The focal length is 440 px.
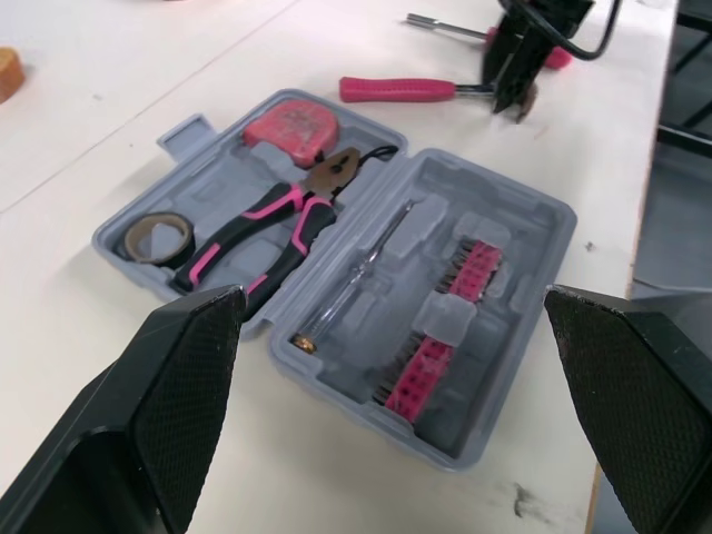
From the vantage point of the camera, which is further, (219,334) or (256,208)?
(256,208)

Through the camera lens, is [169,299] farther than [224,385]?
Yes

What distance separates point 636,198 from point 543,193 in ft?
0.246

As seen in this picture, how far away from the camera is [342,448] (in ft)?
0.688

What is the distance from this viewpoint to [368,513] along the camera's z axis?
195mm

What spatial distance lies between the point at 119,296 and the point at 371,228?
0.504ft

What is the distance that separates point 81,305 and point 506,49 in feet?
1.181

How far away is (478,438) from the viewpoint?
0.674ft

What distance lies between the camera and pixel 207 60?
15.87 inches

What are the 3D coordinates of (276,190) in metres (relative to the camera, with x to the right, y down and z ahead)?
(-0.053, -0.049, 0.288)

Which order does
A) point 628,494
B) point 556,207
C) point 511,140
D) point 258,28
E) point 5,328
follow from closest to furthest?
point 628,494
point 5,328
point 556,207
point 511,140
point 258,28

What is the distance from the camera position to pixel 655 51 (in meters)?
0.470

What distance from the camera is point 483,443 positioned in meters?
0.205

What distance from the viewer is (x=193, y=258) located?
0.255m

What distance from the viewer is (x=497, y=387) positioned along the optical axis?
0.721ft

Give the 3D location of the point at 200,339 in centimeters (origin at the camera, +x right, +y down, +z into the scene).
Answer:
(-2.7, 1.3, 7.4)

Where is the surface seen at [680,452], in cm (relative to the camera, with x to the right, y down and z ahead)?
(4.6, 2.7, 6.1)

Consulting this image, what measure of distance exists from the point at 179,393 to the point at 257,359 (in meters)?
0.170

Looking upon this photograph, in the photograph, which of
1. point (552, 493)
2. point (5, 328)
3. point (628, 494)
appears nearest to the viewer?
point (628, 494)

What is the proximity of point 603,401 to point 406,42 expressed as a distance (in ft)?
1.448

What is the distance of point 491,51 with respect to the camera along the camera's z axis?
37.0cm

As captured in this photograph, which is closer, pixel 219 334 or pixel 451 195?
pixel 219 334

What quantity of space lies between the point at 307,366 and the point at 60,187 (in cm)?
22.4
